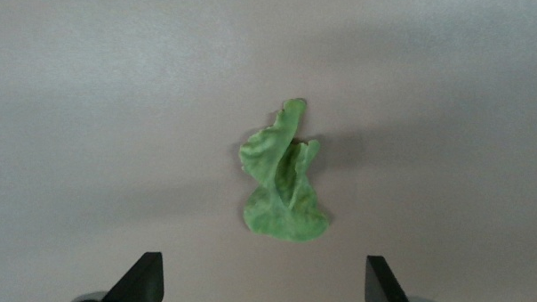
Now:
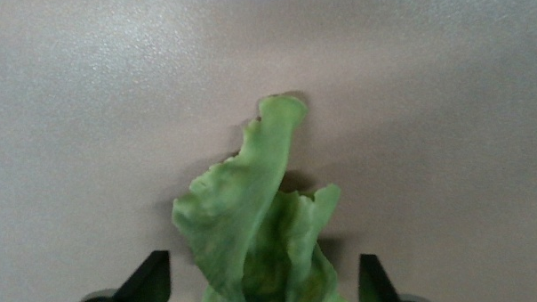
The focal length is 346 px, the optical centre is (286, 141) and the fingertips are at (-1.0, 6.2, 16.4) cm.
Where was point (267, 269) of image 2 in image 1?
[284, 179]
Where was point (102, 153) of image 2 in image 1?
[202, 122]
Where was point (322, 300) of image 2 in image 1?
[307, 203]
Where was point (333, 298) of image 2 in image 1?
[312, 206]
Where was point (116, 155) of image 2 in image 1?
[209, 123]
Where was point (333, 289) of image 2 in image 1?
[314, 201]
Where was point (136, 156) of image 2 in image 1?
[220, 124]
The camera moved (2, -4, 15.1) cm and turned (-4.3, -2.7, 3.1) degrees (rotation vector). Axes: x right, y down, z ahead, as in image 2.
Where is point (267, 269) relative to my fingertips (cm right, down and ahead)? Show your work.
Match in image 1: (284, 179)
Lens distortion: small
Without the rotation = (284, 179) rotated by (4.3, 2.7, -3.1) degrees = (302, 153)
Shift in y = 153 − 269 = -116 px
Pixels from centre = 153 − 141 = 12 px
Depth = (focal length × move down − pixels from centre × move ahead) ÷ shift = (346 × (-4) − 12 × 15.1) ÷ (-116) = (-1384 − 181.2) ÷ (-116) = -1565.2 ÷ (-116) = 13.5 cm
Right of the camera = (x − centre x) × depth ÷ focal length = (267 − 286) × 13.5 ÷ 346 = -0.7 cm
Down from the camera = (y − centre y) × depth ÷ focal length = (269 − 141) × 13.5 ÷ 346 = 5.0 cm
From the fingertips = (right, down, depth) − fingertips = (-0.7, 5.0, 13.5) − (-1.0, 6.2, 16.4) = (0.3, -1.2, -2.9) cm
Between the fingers? maybe
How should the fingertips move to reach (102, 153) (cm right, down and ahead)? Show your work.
Match in image 1: (202, 122)
Lens distortion: small
Without the rotation = (202, 122) rotated by (4.3, 2.7, -3.1) degrees = (217, 100)
Shift in x = 217 − 102 = 115 px
Pixels from centre = 217 − 286 = -69 px
Depth = (focal length × move right − pixels from centre × move ahead) ÷ shift = (346 × 2 − (-69) × 15.1) ÷ 115 = (692 − (-1041.9)) ÷ 115 = 1733.9 ÷ 115 = 15.1 cm
Right of the camera = (x − centre x) × depth ÷ focal length = (102 − 286) × 15.1 ÷ 346 = -8.0 cm
Down from the camera = (y − centre y) × depth ÷ focal length = (153 − 141) × 15.1 ÷ 346 = 0.5 cm
From the fingertips = (right, down, depth) − fingertips = (-8.0, 0.5, 15.1) − (-1.0, 6.2, 16.4) = (-7.0, -5.7, -1.3) cm
Between the fingers? no
